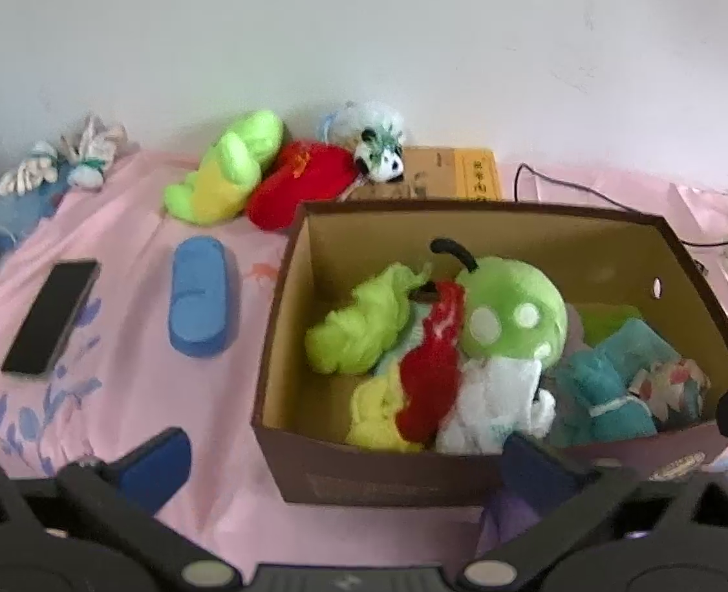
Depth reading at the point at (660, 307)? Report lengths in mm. 376 millimeters.
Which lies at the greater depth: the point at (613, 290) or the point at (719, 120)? The point at (719, 120).
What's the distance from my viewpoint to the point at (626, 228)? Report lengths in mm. 382 millimeters.
